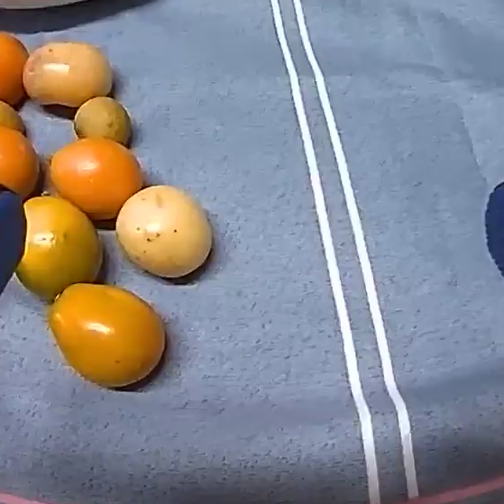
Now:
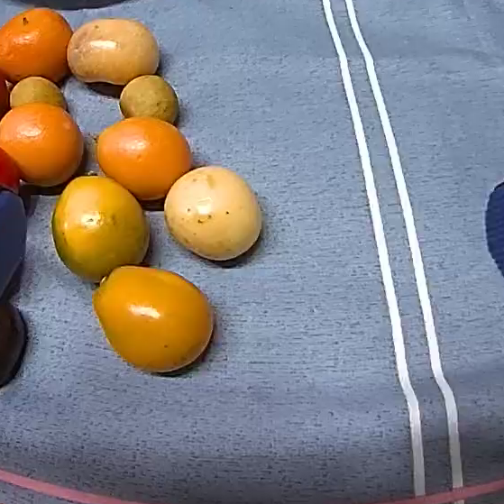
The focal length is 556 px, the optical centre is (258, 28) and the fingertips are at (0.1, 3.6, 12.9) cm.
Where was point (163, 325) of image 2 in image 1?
[114, 341]
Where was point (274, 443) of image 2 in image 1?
[227, 455]
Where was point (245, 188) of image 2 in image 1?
[194, 207]
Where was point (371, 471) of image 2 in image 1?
[325, 482]
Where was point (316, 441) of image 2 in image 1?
[268, 453]
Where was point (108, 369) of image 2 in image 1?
[66, 384]
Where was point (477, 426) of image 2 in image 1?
[430, 437]
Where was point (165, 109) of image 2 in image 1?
[117, 130]
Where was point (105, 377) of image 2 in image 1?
[62, 392]
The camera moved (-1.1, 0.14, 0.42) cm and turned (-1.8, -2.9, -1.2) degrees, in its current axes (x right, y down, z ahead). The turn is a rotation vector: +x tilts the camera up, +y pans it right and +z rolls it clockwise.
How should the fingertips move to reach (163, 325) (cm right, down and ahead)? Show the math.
In image 1: (114, 341)
Lens distortion: too large to triangulate
Estimated depth ≈ 16.2 cm
Right of the camera ≈ -3.1 cm
Down from the camera ≈ 9.8 cm
From the fingertips = (right, down, depth) − fingertips = (-3.1, 9.8, 16.2) − (0.1, 3.6, 12.9) = (-3.2, 6.2, 3.3) cm
Between the fingers? no
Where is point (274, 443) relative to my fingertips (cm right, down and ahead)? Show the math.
In image 1: (227, 455)
Lens distortion: too large to triangulate
Estimated depth ≈ 14.8 cm
Right of the camera ≈ 0.5 cm
Down from the camera ≈ 13.9 cm
From the fingertips = (right, down, depth) − fingertips = (0.5, 13.9, 14.8) − (0.1, 3.6, 12.9) = (0.4, 10.3, 1.9) cm
Between the fingers? no
